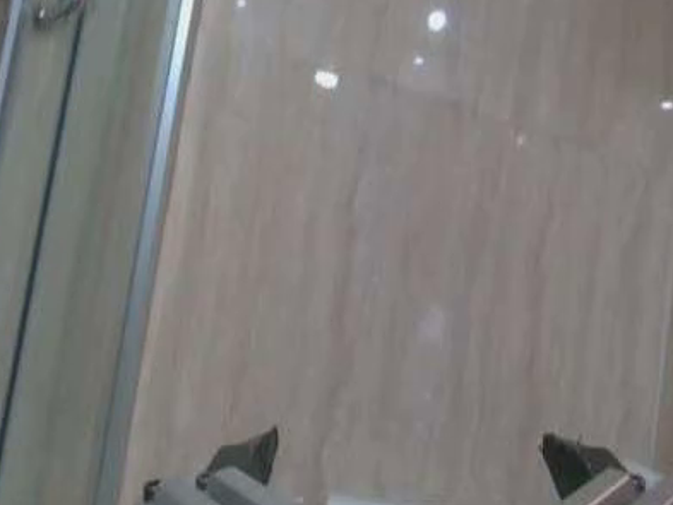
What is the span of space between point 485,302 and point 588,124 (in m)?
0.34

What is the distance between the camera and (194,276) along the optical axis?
3.411ft

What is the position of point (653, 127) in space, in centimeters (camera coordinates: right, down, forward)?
(64.8, -19.2, 107.8)

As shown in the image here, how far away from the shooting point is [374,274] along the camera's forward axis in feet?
3.52

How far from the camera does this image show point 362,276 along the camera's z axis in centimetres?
107.0

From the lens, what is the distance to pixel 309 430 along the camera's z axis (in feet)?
3.39

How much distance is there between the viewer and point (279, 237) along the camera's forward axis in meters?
1.07

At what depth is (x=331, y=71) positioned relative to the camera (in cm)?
105.5

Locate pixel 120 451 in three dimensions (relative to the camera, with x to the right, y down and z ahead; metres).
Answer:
(-0.344, 0.241, 0.918)

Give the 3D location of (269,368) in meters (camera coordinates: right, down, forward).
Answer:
(-0.122, 0.164, 1.043)

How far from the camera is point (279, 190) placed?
108.3cm

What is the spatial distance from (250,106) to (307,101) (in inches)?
4.17

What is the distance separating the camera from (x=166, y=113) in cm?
95.4

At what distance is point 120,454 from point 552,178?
2.920ft

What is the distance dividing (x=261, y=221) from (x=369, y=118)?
0.26 meters

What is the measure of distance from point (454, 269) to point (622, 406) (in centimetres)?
40.1

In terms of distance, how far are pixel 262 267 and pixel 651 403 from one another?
804 mm

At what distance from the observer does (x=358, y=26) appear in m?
1.06
